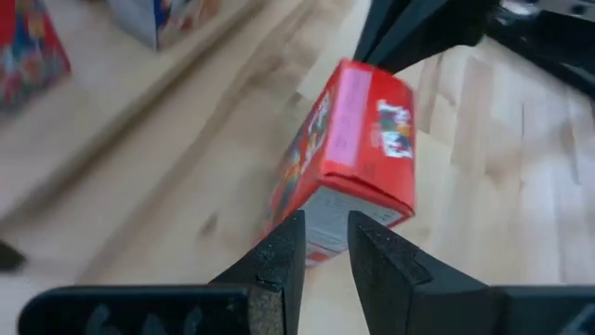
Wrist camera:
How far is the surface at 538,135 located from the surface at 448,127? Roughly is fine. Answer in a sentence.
Going straight from the surface at 538,135 to the surface at 448,127 covers 0.15 m.
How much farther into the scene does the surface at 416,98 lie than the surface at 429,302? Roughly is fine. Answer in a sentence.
The offset in depth of the surface at 416,98 relative to the surface at 429,302 is 0.30 m.
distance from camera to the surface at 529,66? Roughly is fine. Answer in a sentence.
From the look of it, the surface at 529,66 is 0.47 m from the camera.
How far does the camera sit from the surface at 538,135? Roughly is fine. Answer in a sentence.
Seen from the camera, the surface at 538,135 lies at a depth of 0.39 m.
